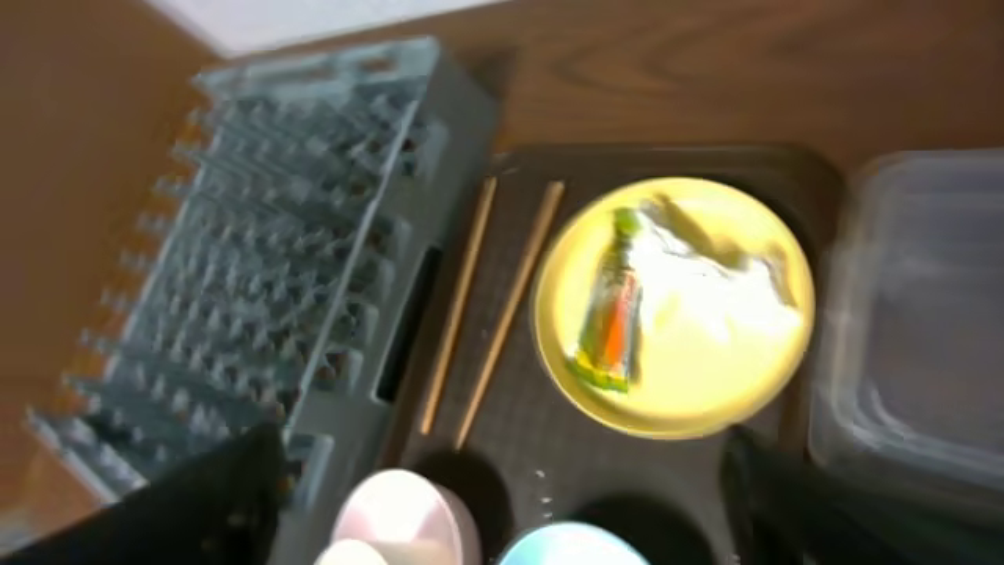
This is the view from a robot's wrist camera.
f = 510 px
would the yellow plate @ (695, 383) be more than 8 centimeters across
yes
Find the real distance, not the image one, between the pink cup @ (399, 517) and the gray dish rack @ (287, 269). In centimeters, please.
about 31.8 centimeters
